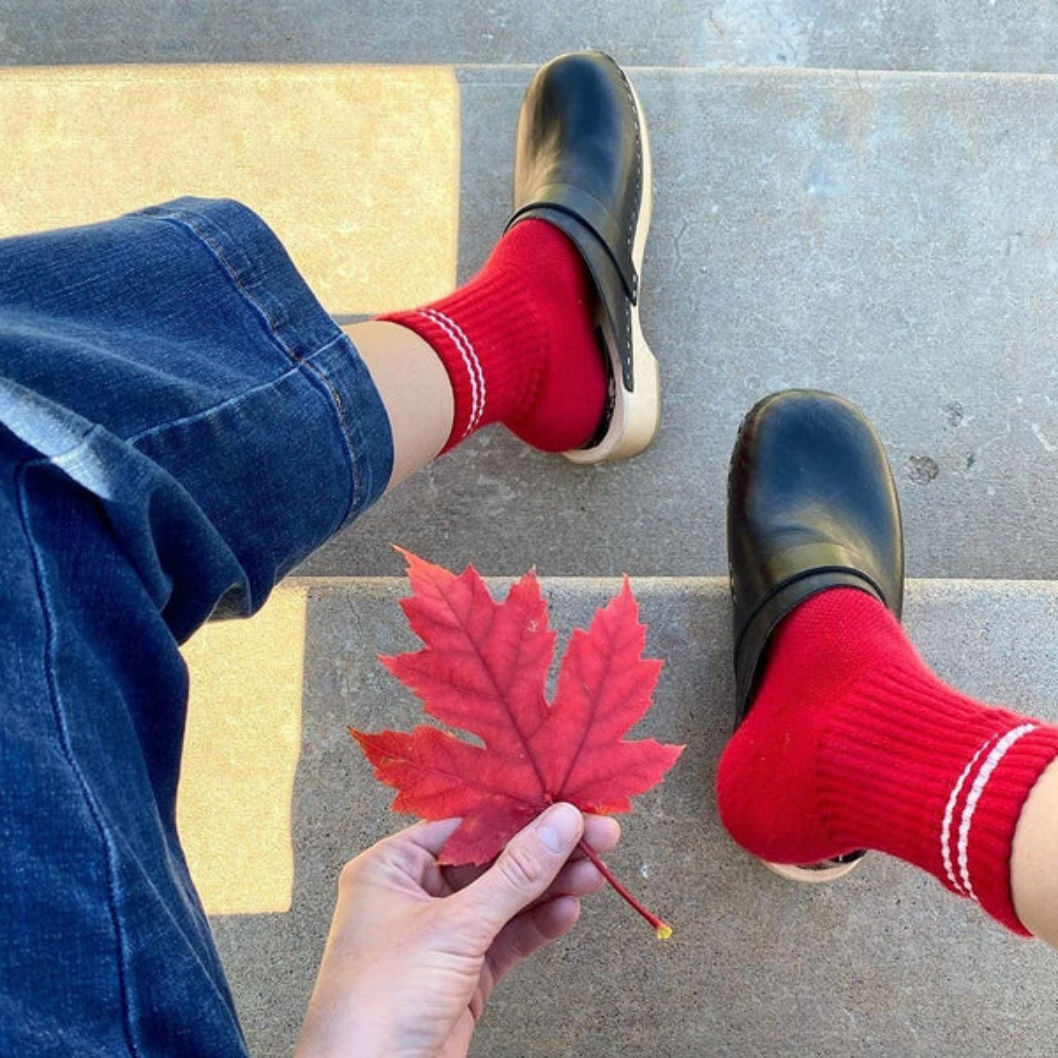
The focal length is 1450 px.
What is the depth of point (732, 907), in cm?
66.7
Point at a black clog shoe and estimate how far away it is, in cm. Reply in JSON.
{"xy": [806, 531], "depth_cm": 72.1}
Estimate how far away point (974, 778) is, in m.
0.554
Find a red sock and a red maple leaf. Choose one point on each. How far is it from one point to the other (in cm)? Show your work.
Red sock: pixel (521, 342), depth ≈ 71.5 cm
Red maple leaf: pixel (515, 711), depth ≈ 51.2 cm
Gap in the image plane ≈ 15.6 cm
Depth gap = 71.5 - 51.2 = 20.3 cm
Total distance = √(gap in the image plane² + depth gap²) = √(15.6² + 20.3²) = 25.6 cm
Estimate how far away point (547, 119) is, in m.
0.815
